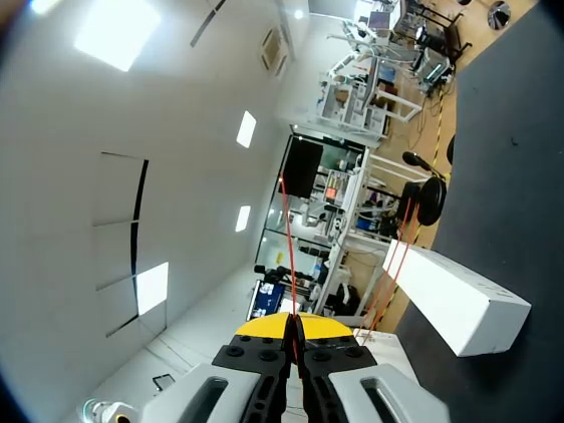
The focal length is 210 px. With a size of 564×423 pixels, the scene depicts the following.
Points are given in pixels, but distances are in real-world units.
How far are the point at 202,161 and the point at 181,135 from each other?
624 millimetres

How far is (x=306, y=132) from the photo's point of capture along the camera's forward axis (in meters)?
5.620

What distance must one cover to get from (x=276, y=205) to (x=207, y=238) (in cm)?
285.7

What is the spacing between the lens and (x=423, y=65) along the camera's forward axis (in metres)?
1.465

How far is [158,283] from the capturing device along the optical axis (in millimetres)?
2216

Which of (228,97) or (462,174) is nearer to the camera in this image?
(462,174)

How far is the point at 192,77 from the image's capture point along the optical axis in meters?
1.794

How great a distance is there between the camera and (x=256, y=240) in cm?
611.9

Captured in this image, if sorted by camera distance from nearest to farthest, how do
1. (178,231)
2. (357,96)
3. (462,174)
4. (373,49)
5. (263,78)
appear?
(462,174)
(373,49)
(178,231)
(263,78)
(357,96)

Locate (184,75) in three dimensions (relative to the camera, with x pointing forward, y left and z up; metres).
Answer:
(1.667, 1.015, 1.392)

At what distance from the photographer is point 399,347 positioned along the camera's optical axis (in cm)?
32.6

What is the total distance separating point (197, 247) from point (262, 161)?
258.6cm

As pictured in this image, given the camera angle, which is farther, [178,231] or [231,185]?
[231,185]

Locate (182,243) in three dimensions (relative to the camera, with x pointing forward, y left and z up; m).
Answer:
(2.699, 1.396, -0.423)

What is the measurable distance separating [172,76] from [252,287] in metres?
4.560

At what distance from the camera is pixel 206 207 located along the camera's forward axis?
314.3cm

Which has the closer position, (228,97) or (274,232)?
(228,97)

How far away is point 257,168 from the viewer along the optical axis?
474.2 centimetres

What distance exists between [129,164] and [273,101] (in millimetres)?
3579

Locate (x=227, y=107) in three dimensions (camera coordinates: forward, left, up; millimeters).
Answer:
(2720, 799, 1494)

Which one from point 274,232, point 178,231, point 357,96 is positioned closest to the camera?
point 178,231

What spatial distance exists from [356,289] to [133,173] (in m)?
3.395

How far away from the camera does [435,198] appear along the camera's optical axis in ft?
3.356
